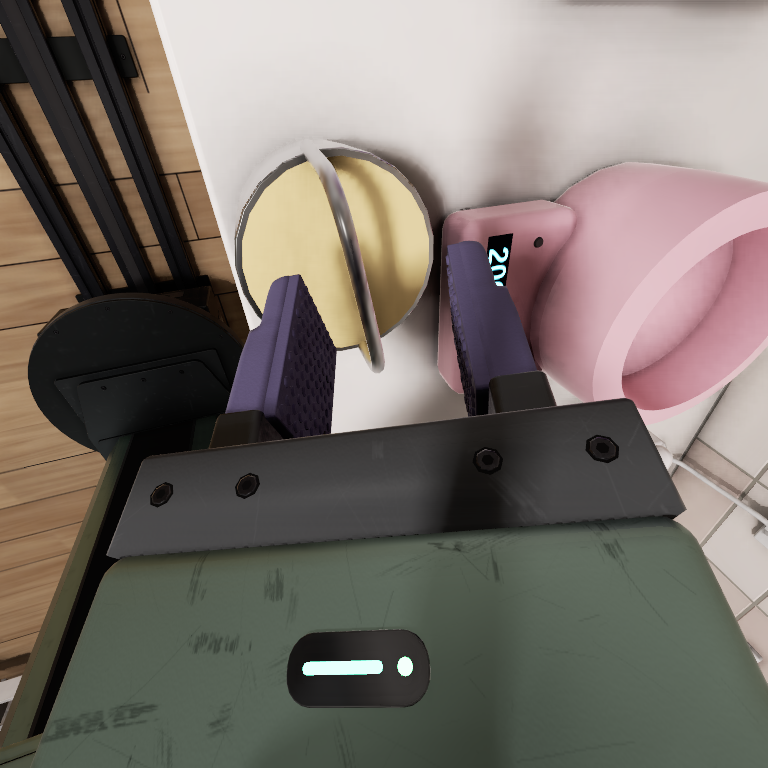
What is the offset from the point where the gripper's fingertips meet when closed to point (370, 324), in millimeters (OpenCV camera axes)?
(-5, 4, 17)

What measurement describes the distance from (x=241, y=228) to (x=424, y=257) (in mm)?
83

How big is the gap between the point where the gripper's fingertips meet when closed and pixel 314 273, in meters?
0.057

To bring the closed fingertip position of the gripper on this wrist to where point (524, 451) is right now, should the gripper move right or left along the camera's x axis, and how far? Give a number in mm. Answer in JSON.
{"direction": "right", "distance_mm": 23}

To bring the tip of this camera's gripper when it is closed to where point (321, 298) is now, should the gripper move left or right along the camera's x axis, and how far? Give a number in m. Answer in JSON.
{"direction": "left", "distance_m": 0.030}

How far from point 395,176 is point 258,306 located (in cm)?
8.2

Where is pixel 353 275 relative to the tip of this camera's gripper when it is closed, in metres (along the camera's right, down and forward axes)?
(-0.011, -0.011, 0.004)

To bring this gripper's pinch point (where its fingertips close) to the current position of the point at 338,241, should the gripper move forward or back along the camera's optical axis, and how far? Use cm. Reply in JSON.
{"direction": "forward", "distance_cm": 3.7}

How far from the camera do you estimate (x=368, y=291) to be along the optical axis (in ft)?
0.455

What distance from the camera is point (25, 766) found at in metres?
0.246

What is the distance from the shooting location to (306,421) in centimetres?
10.4

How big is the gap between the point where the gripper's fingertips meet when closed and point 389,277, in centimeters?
5.9

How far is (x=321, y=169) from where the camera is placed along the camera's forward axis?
123 millimetres

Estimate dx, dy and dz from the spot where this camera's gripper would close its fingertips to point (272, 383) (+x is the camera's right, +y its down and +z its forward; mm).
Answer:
(-27, 27, -36)

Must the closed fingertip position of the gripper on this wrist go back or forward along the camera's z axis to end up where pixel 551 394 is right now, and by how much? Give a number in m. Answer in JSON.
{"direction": "back", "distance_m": 0.055}

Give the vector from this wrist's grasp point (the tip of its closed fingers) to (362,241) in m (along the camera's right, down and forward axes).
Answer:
(-0.010, -0.037, 0.040)

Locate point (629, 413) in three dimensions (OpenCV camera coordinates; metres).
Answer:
(0.040, 0.005, 0.062)

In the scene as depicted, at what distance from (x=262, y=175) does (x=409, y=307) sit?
0.088m

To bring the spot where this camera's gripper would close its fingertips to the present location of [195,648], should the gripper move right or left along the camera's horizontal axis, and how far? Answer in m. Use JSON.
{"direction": "left", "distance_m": 0.027}

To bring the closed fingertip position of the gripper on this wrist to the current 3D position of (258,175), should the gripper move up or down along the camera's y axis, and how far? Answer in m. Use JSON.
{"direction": "up", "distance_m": 0.061}
